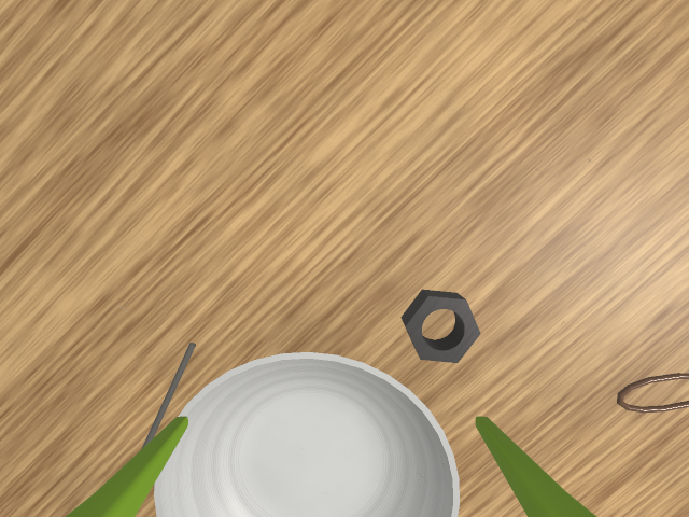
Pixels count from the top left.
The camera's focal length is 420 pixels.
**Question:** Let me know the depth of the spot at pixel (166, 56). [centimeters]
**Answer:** 20.4 cm

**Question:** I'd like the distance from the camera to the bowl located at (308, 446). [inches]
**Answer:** 8.9 in

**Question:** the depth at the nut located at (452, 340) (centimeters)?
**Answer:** 21.3 cm

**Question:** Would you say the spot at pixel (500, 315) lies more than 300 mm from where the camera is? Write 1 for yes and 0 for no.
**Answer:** 0

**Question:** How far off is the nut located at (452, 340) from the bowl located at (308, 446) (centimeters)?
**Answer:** 9.6 cm

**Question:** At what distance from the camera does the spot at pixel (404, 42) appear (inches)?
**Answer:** 8.0 in

